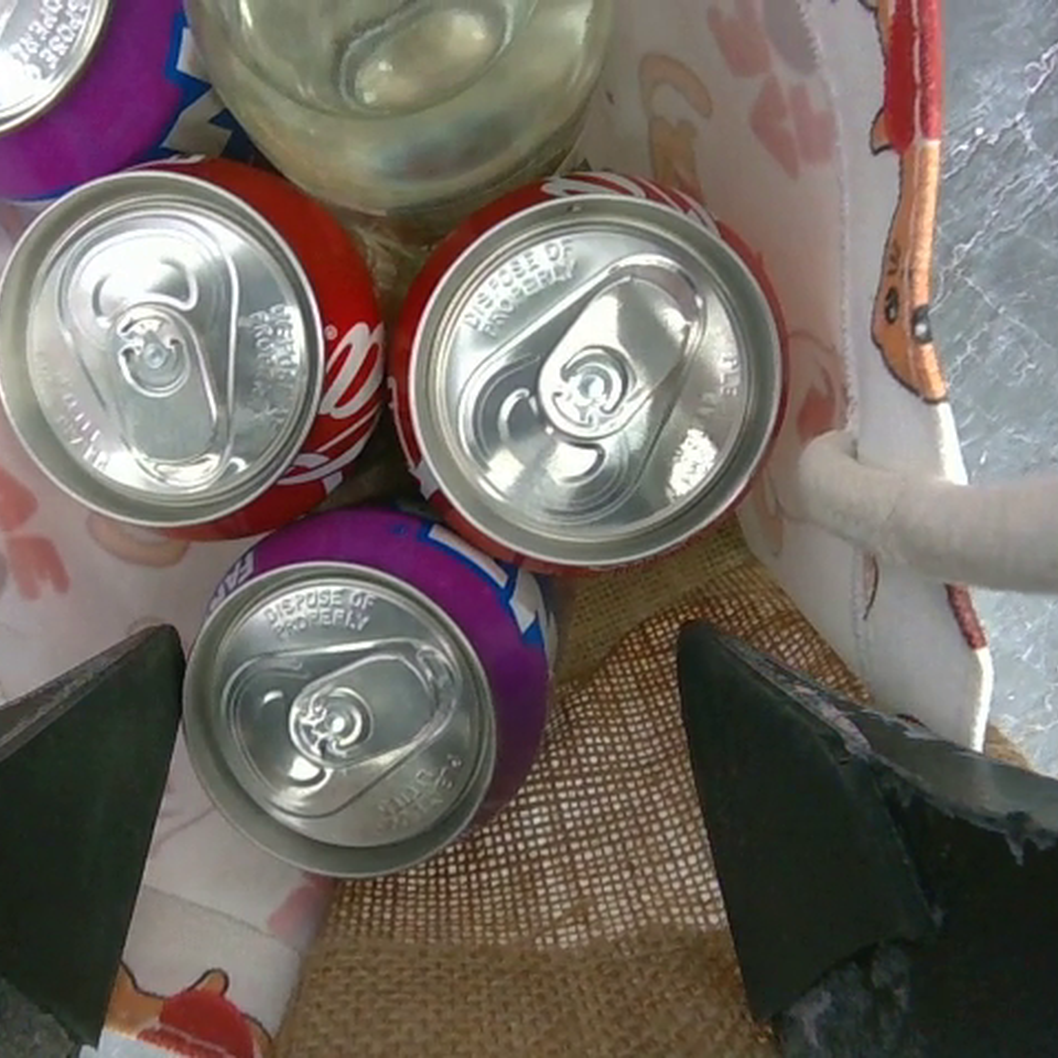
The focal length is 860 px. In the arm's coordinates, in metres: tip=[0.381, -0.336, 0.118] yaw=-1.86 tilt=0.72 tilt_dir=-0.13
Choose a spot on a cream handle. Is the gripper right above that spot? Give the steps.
Cream handle: at (977, 519)
Going straight down, the gripper lands at: (424, 638)
Gap right in the image ≈ 0.069 m
Gap up in the image ≈ 0.028 m
Image right, in the arm's axes = (cos(yaw), sin(yaw)) = (cos(-1.86), sin(-1.86)) = (-0.285, -0.958)
Image up, in the arm's axes = (-sin(yaw), cos(yaw)) = (0.958, -0.285)
Move = gap right × image right + gap up × image up = 0.069 × (-0.285, -0.958) + 0.028 × (0.958, -0.285) = (0.007, -0.074) m
New position = tip + move = (0.381, -0.336) + (0.007, -0.074) = (0.388, -0.410) m
Length of the move = √(0.007² + (-0.074)²) = 0.074 m
Lined up (within 0.02 m)? 0.074 ≥ 0.02, so no
